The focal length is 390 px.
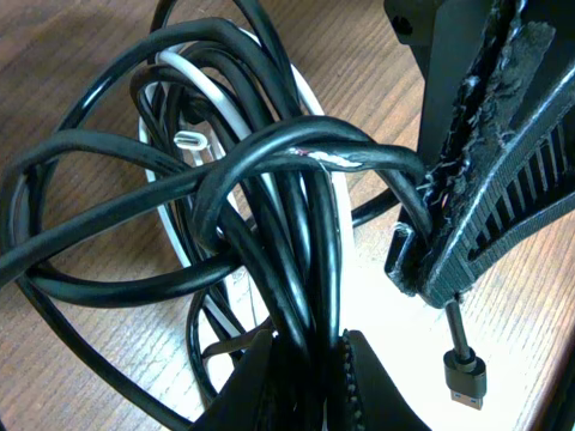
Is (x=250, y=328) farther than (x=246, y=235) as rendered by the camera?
Yes

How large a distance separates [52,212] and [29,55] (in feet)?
0.24

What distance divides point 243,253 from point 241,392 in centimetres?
2.9

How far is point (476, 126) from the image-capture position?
0.284 feet

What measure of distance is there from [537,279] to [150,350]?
265 millimetres

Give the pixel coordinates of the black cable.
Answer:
(285, 180)

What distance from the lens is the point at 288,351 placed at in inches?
3.06

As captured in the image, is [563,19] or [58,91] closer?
[563,19]

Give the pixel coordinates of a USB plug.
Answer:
[466, 380]

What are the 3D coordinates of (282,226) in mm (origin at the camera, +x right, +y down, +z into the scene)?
(-1, 2, 84)

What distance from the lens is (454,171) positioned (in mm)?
90

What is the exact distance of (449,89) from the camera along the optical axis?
9.4 cm

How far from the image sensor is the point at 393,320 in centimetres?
23.5

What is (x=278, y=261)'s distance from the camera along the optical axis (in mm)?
82

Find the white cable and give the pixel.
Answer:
[215, 92]

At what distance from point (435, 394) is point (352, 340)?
0.20 metres

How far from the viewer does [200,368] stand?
19.1 centimetres

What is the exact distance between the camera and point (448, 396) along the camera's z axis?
0.24 metres

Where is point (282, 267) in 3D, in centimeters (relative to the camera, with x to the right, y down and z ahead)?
(-0.1, 1.1, 8.2)

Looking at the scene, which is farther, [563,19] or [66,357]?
[66,357]
